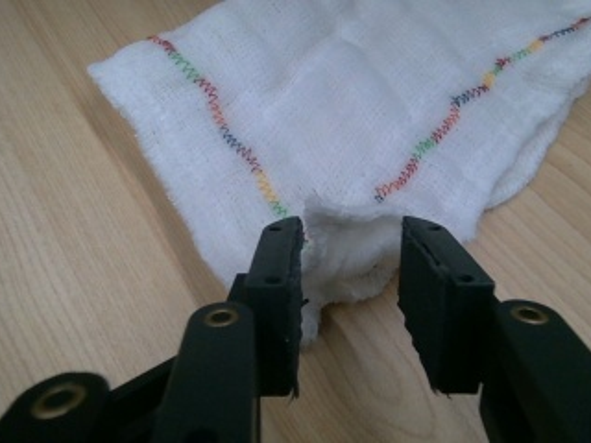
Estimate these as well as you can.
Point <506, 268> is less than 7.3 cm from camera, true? No.
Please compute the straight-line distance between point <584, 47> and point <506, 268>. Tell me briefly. My estimate is 12 cm.
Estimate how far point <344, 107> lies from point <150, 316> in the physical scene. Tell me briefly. Around 10 cm.
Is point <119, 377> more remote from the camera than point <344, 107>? No.
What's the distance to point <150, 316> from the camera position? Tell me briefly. The camera is 13 cm from point <150, 316>.
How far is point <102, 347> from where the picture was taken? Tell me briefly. Point <102, 347> sits about 12 cm away.
